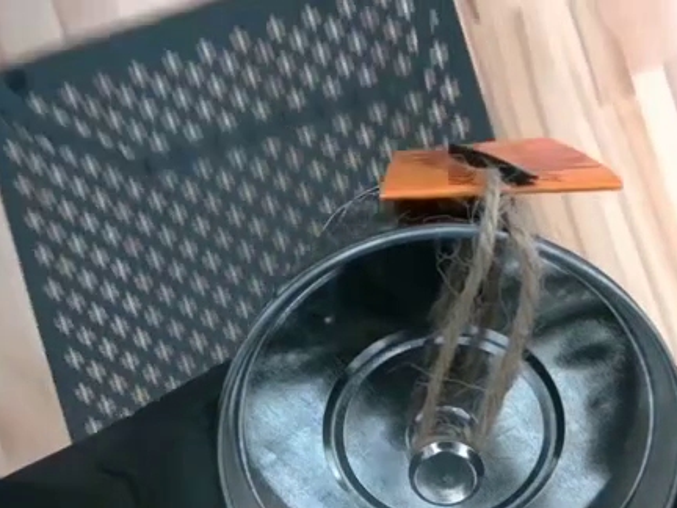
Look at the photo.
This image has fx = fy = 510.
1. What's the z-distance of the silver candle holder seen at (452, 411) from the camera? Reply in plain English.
Roughly 3.3 inches from the viewpoint.
